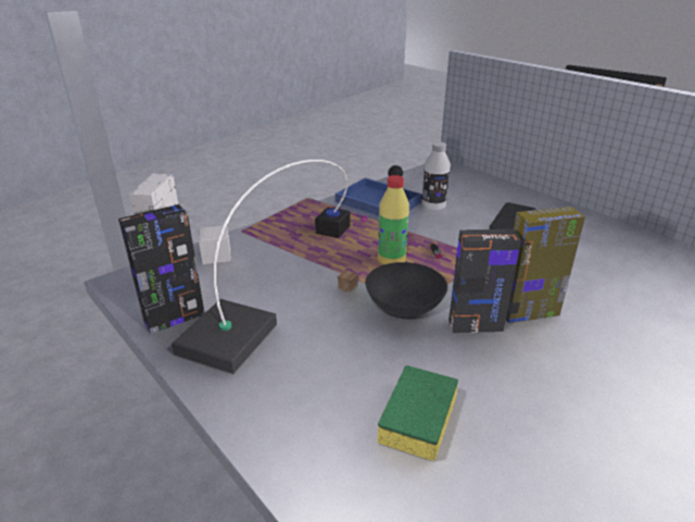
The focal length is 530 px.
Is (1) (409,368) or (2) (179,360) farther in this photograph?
(2) (179,360)

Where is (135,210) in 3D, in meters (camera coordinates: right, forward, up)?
(-0.334, 0.843, 0.079)

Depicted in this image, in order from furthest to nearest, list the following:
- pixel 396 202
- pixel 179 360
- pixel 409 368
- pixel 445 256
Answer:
pixel 445 256 > pixel 396 202 > pixel 179 360 > pixel 409 368

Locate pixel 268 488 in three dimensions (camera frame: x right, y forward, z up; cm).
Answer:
(-8.9, 60.1, -25.6)

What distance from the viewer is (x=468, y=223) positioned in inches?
45.65

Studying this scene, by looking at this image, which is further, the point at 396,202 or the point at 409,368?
the point at 396,202

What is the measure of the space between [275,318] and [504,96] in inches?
32.66

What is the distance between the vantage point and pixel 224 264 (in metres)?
1.012

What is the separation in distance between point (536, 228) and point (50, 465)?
1.556m

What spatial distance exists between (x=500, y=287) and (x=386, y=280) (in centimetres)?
21.0

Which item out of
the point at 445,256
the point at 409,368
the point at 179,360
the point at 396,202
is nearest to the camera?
the point at 409,368

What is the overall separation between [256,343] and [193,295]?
13.6 centimetres

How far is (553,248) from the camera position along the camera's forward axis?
797 millimetres

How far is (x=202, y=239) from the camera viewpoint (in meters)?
0.988

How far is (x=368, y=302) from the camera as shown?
90.7 cm

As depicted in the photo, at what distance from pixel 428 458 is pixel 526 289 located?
329 mm

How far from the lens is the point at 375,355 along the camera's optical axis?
0.793m

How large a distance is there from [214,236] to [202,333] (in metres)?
0.255

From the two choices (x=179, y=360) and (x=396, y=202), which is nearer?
(x=179, y=360)

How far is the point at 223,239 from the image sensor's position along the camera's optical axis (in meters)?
0.995

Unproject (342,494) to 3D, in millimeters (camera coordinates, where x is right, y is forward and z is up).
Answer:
(-5, 595, -260)

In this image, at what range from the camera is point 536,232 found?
0.775 metres

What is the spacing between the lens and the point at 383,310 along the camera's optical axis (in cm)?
88.8
